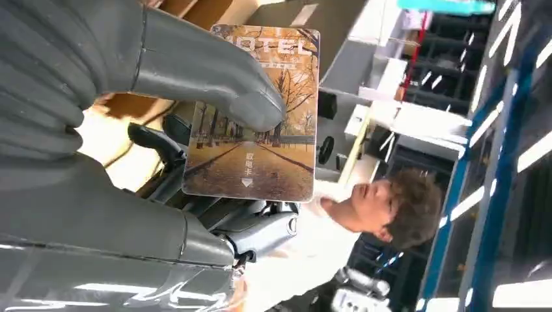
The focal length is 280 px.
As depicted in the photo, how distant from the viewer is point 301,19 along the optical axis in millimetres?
495

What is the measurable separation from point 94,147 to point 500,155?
16.091 ft

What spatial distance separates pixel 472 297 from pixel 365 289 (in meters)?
2.335

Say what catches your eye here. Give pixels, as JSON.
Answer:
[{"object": "card", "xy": [254, 162]}]

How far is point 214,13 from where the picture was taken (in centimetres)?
33.3

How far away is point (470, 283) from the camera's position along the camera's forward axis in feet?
11.345

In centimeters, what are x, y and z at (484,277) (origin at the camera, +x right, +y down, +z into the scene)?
(256.7, 148.0, 343.9)

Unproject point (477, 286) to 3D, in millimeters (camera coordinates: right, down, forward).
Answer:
(2465, 1576, 3420)

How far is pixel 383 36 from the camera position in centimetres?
74.0

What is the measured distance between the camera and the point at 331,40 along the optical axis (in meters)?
0.426

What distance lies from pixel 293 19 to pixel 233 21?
125mm

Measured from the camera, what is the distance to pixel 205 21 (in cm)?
32.8

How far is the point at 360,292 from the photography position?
1.966 m

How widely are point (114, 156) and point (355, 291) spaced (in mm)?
1908

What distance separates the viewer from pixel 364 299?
6.098 ft
